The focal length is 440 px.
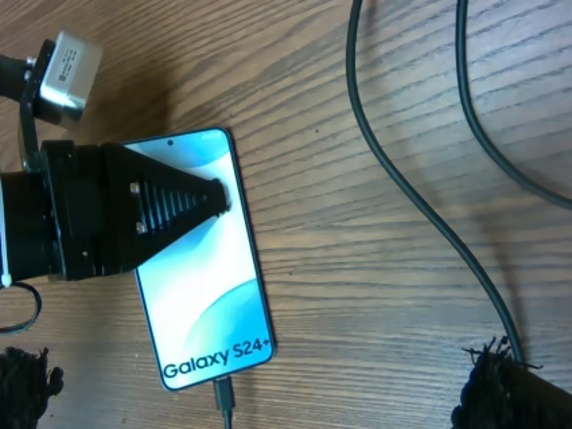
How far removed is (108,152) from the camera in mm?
220

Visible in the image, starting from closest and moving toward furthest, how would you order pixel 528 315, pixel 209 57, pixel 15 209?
pixel 15 209 < pixel 528 315 < pixel 209 57

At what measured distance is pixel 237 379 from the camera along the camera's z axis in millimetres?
317

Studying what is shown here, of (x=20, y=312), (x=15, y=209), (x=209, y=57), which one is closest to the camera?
(x=15, y=209)

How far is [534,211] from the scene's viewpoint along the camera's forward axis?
0.724 ft

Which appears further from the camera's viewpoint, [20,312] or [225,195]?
[20,312]

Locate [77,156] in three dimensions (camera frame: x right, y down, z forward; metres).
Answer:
(-0.103, -0.029, 0.210)

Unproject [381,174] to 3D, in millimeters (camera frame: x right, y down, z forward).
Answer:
(53, -23, 248)

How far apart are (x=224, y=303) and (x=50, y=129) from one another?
0.706ft

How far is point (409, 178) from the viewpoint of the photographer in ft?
0.794

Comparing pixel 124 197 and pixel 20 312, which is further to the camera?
pixel 20 312

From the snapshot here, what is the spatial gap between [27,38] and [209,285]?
10.33 inches

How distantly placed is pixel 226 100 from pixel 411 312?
17.2 centimetres

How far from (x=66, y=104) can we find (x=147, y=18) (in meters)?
0.109

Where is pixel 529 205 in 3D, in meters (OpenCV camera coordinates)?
(0.119, -0.005, 0.221)

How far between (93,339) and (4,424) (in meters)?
0.330

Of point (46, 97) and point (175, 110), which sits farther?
point (175, 110)

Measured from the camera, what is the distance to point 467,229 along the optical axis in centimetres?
23.5

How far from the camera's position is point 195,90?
0.288 metres

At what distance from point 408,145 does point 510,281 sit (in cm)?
8.7

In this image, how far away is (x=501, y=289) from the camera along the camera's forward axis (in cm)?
23.3

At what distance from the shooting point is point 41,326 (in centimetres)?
40.6

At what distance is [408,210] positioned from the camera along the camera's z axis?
0.245 meters
